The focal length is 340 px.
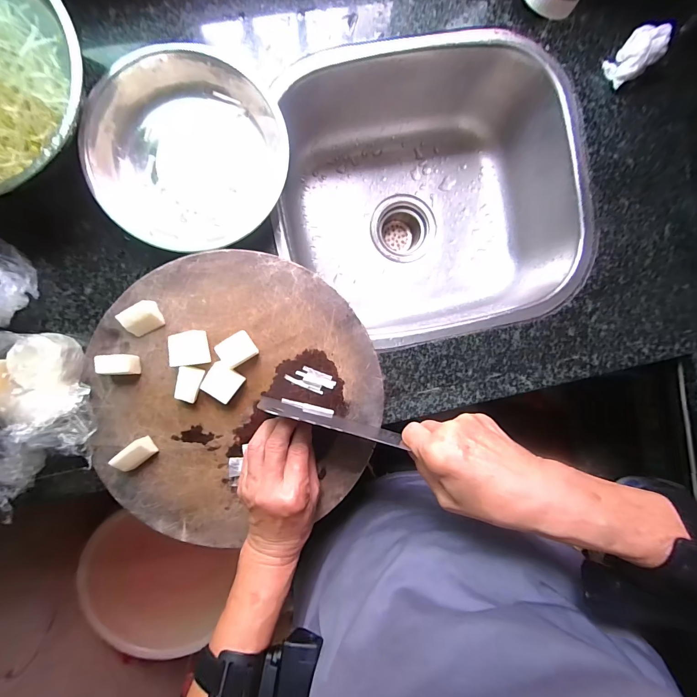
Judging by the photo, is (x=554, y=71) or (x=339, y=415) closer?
(x=339, y=415)

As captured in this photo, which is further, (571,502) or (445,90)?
(445,90)

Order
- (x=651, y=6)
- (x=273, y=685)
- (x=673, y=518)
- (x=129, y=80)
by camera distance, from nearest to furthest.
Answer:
1. (x=673, y=518)
2. (x=273, y=685)
3. (x=129, y=80)
4. (x=651, y=6)

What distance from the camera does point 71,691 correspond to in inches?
27.80

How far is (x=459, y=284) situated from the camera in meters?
0.590

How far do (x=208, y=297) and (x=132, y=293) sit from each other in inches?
2.91

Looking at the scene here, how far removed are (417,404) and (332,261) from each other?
0.891 ft

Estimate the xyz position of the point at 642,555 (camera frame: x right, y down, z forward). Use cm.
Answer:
(19.3, 13.6, 22.5)

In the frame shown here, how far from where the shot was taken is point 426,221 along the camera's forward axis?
578 mm

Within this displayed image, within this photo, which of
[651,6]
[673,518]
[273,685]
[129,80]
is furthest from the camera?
[651,6]

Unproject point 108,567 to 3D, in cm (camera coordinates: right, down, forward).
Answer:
(-54.8, 50.0, 78.1)

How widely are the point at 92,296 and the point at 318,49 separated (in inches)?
15.05

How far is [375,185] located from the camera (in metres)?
0.570

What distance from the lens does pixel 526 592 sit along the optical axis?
0.277m

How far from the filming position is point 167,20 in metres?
0.377

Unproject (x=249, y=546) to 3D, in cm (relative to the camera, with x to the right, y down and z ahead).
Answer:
(-9.7, 19.4, 33.4)

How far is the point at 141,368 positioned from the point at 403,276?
16.05 inches

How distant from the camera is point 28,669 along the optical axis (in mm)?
642

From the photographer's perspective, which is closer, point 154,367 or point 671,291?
point 154,367

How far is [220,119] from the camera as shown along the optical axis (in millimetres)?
381

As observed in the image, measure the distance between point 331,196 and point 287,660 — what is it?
580 mm

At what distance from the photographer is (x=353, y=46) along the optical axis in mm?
400

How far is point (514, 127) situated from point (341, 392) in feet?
1.521
